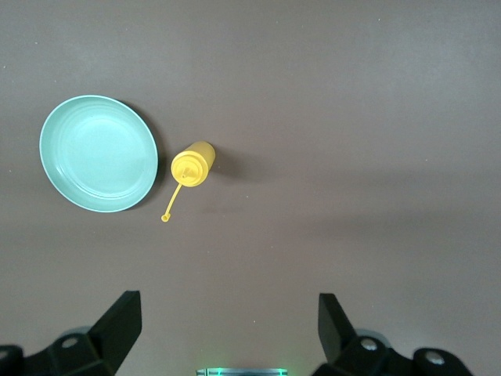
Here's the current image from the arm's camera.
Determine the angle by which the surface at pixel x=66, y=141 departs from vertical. Around 76 deg.
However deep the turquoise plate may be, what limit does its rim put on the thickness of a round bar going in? Around 0.187 metres.
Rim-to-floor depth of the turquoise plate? Around 0.020 metres.
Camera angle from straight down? Around 16 deg.
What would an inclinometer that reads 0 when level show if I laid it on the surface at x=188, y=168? Around 7 deg.
